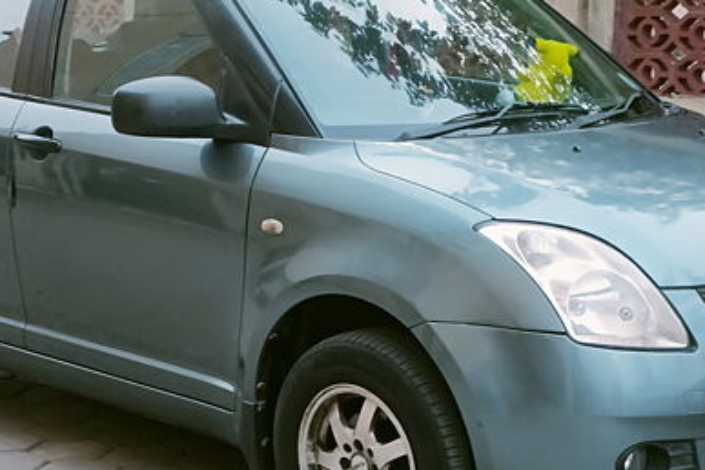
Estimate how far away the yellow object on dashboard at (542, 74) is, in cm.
489.8
